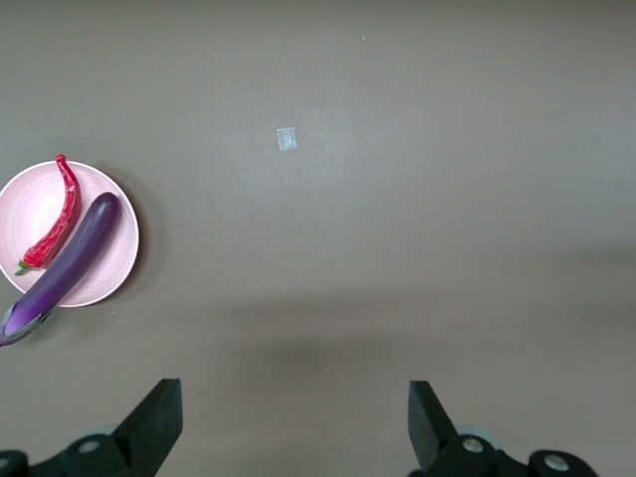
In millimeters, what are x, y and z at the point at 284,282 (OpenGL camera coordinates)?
(-52, -57, -549)

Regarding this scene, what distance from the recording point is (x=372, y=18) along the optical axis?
0.52 metres

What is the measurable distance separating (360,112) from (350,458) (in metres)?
0.50

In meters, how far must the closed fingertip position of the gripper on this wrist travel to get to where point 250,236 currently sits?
0.40

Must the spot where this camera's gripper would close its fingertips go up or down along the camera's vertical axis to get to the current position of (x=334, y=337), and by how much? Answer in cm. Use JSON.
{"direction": "down", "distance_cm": 7.4}

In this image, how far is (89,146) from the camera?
0.53 metres

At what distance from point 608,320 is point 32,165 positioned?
854 millimetres

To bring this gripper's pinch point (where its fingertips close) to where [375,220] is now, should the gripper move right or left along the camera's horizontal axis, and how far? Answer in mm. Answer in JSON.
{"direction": "right", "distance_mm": 86}

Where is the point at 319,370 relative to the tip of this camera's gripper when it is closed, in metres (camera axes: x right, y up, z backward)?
(0.008, -0.122, -0.394)

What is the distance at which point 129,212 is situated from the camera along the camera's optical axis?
0.53 metres

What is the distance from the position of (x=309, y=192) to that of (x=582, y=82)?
40.9 centimetres

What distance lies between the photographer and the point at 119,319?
55.2 centimetres

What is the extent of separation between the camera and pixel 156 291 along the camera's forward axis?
1.803 ft

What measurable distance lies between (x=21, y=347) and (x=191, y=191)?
339mm

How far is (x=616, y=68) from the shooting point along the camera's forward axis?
52.9 cm

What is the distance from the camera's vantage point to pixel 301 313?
0.55 metres

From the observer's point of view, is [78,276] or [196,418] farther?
[196,418]

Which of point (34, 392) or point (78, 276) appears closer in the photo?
point (78, 276)

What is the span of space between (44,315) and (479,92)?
2.189 feet

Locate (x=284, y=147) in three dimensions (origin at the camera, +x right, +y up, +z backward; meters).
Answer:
(-0.051, 0.132, -0.535)

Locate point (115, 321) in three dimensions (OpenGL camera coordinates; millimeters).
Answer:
(-296, -114, -552)

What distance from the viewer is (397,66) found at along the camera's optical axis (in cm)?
52.8

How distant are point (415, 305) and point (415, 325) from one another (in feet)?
0.10

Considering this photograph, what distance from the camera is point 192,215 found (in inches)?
21.33
